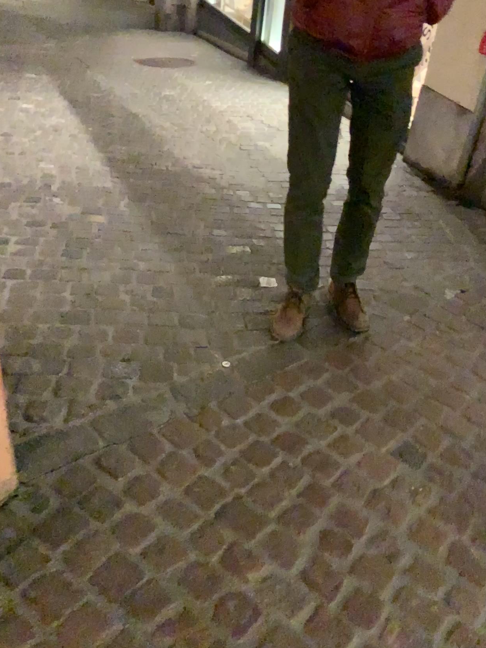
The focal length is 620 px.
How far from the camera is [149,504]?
1.52 meters

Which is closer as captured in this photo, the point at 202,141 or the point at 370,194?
the point at 370,194

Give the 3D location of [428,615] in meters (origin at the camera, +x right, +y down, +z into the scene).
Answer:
(0.41, 0.64, 1.38)

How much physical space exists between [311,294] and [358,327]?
0.24m

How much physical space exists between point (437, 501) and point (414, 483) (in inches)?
3.0

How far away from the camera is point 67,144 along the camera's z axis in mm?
4120

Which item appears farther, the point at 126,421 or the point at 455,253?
the point at 455,253

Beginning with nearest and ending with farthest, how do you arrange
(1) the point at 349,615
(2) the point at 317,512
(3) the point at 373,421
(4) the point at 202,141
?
1. (1) the point at 349,615
2. (2) the point at 317,512
3. (3) the point at 373,421
4. (4) the point at 202,141

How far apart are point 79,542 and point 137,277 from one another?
1.28 metres

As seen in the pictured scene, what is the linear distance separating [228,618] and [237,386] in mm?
765

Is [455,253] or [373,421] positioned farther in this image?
[455,253]

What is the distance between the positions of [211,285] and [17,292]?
2.40ft

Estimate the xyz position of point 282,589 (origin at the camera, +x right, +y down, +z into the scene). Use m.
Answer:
(0.09, 0.58, 1.38)

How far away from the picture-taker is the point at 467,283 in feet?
8.96

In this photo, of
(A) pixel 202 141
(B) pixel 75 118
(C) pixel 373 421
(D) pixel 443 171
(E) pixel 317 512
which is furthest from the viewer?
(B) pixel 75 118

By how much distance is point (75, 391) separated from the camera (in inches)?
72.5

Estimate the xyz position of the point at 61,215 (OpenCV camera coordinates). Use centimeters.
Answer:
(-88, -52, 299)

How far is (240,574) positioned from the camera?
4.59 feet

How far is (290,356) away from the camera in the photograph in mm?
2107

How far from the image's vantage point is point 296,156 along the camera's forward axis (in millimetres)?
1865

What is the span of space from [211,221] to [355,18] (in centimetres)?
152

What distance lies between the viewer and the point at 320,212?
201cm

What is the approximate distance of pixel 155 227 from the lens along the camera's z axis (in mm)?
2958
